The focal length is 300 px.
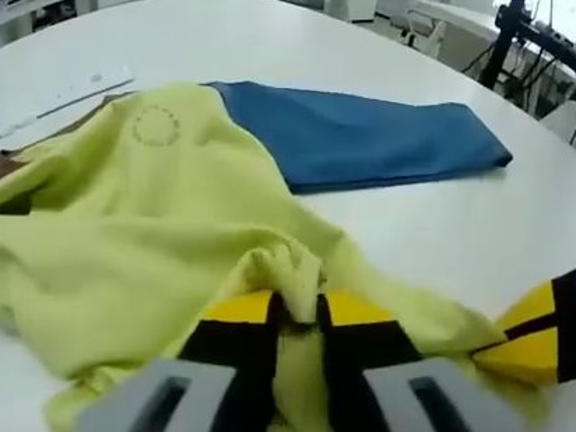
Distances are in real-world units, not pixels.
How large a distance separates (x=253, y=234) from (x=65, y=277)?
8.9 centimetres

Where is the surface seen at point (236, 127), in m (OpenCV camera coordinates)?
(-0.033, -0.056, 0.182)

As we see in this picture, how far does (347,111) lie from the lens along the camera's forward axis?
250 millimetres

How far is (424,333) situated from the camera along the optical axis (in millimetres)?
108

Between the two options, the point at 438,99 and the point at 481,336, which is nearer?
the point at 481,336

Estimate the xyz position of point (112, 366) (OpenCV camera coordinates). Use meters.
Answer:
(-0.064, 0.059, 0.085)

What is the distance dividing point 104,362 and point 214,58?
0.332 m

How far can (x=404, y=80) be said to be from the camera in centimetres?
32.0

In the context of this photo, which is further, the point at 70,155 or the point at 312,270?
the point at 70,155

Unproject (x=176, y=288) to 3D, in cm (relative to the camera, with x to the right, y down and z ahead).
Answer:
(-4.4, 3.0, 11.0)

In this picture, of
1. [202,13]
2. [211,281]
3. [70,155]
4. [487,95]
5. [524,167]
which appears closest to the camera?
[211,281]

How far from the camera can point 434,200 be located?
0.612 ft

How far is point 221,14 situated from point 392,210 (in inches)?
20.29

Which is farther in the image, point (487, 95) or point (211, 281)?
point (487, 95)

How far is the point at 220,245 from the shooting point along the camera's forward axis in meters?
0.124

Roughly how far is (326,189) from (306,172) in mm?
17

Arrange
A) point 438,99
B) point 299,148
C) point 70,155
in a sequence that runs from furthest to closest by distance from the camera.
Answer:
point 438,99 > point 299,148 > point 70,155

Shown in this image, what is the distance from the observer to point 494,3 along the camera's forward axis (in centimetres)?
252.4

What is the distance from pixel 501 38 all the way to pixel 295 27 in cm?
48.0

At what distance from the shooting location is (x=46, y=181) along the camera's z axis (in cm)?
14.1

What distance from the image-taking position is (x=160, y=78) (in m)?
0.266

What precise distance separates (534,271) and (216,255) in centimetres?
20.3

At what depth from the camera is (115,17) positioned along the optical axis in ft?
1.519
